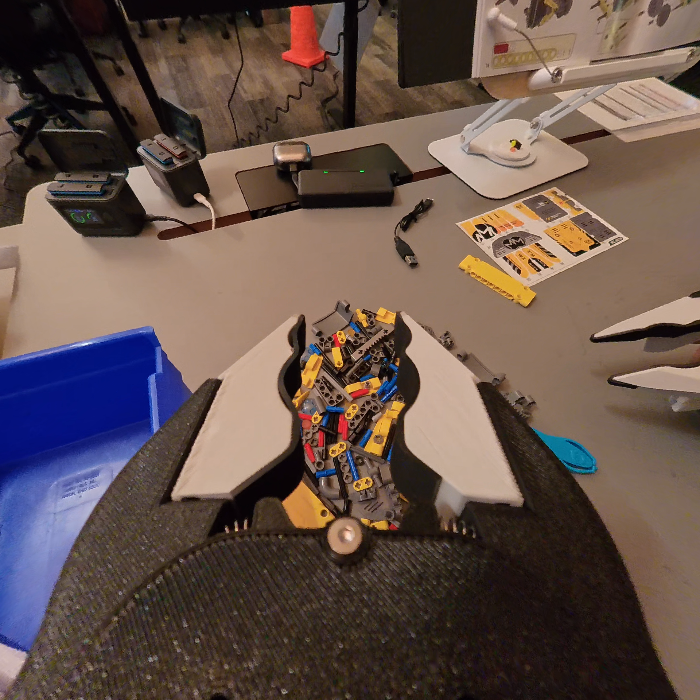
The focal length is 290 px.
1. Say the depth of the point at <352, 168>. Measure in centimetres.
Maybe 45.5 cm.
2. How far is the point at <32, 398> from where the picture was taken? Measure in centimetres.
Estimated at 19.2 cm.
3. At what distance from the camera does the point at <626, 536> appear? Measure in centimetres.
Somewhere near 22.4 cm.
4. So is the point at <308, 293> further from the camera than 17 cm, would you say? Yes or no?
yes
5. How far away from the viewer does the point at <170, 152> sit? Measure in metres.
Estimated at 0.370 m.
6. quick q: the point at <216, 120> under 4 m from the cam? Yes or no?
yes
